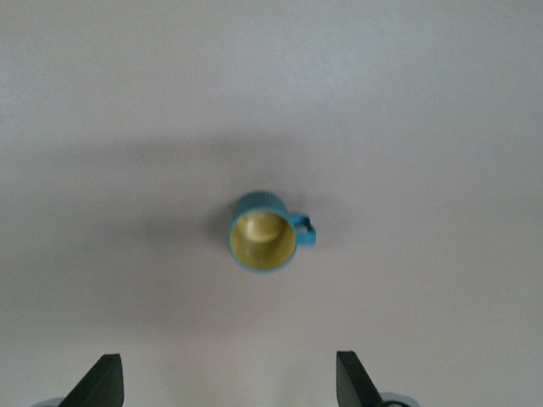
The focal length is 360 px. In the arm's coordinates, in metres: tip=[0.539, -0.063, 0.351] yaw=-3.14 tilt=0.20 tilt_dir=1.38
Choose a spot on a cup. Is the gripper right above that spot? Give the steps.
Cup: pixel (266, 234)
Going straight down, the gripper lands at: (253, 189)
Gap right in the picture ≈ 0.019 m
Gap up in the picture ≈ -0.066 m
Picture right, in the arm's axes = (cos(yaw), sin(yaw)) = (cos(-3.14), sin(-3.14)) = (-1.000, -0.002)
Picture up, in the arm's axes = (-sin(yaw), cos(yaw)) = (0.002, -1.000)
Move = gap right × picture right + gap up × picture up = 0.019 × (-1.000, -0.002) + (-0.066) × (0.002, -1.000) = (-0.019, 0.066) m
Goal = tip + move = (0.539, -0.063) + (-0.019, 0.066) = (0.520, 0.003) m
Length of the move = √((-0.019)² + 0.066²) = 0.069 m
Lined up (within 0.02 m)? 0.069 ≥ 0.02, so no
